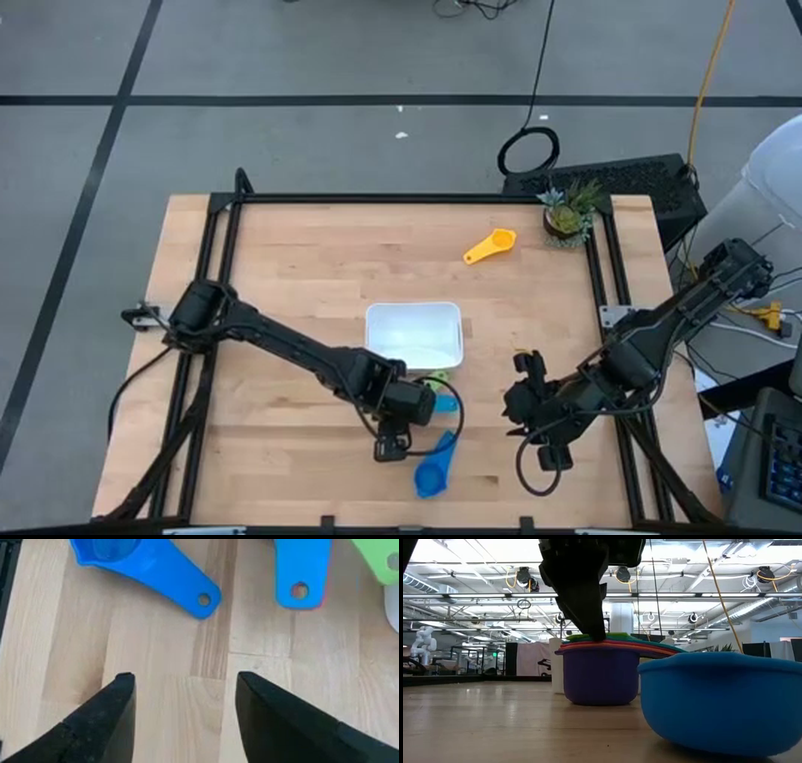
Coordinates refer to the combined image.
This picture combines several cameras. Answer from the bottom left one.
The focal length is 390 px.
How should the jaws travel relative to themselves to get to the blue handle seen at (302, 560) (centimeters)? Number only. Use signs: + is right and down and forward.
Answer: 8.6, -0.7, 14.3
